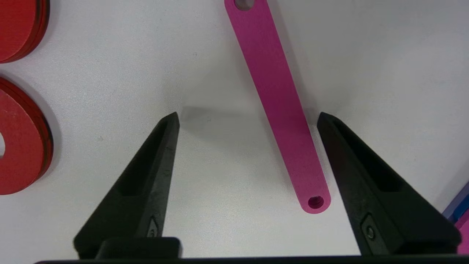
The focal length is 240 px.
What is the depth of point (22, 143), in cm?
12.6
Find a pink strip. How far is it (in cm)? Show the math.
Position in the image: (253, 24)
Endpoints: (264, 109), (298, 96)
Apparent size = √((298 - 264)² + (109 - 96)²) = 36 px
Actual size ≈ 1.7 cm
Distance = focal length · actual size / apparent size = 240 · 1.7 / 36 = 11.3 cm
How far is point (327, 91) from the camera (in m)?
0.121
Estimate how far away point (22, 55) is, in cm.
11.5
